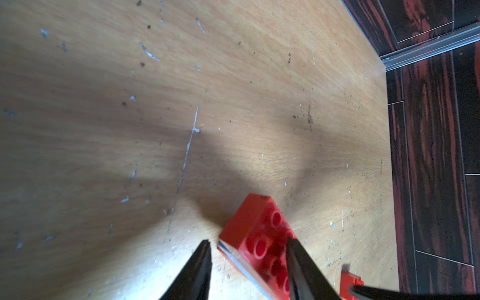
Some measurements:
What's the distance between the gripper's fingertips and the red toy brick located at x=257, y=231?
The fingertips are 0.010 metres from the red toy brick located at x=257, y=231.
